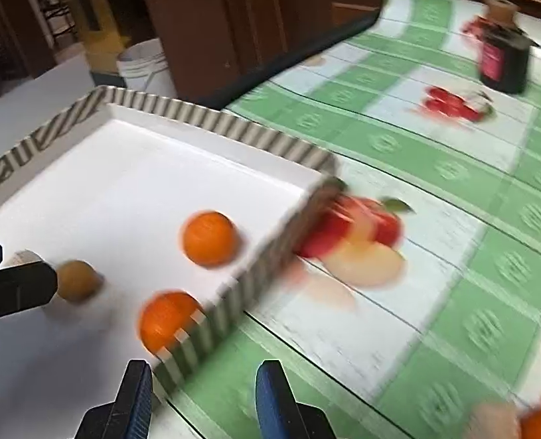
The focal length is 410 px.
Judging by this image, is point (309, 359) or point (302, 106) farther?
point (302, 106)

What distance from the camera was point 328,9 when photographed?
1.230 m

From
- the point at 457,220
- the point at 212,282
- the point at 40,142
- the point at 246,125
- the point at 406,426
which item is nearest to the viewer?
the point at 406,426

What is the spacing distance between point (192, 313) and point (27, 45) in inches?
148.94

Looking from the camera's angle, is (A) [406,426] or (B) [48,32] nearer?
(A) [406,426]

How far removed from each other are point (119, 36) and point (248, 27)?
0.845 meters

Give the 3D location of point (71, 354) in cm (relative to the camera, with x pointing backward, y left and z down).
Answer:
(-18.8, 10.4, 7.0)

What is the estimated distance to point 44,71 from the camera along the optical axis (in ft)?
10.352

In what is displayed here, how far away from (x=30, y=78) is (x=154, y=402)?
3.813m

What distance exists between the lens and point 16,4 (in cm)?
268.6

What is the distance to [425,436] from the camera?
15.1cm

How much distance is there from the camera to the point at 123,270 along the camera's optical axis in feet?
0.747

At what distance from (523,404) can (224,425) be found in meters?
0.143

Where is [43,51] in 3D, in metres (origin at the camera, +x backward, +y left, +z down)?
(-3.092, 1.965, -1.613)

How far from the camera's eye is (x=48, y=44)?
3.159 meters

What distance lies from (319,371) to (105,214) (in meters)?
0.174

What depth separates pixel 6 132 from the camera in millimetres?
2333

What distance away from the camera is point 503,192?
253 millimetres

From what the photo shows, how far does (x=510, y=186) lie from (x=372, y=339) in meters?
0.164

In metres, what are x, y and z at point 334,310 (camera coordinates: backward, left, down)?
(-0.204, -0.034, 0.046)

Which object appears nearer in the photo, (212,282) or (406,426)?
(406,426)

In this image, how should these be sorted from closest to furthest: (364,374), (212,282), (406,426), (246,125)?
(406,426), (364,374), (212,282), (246,125)

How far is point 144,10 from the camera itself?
1.782 metres
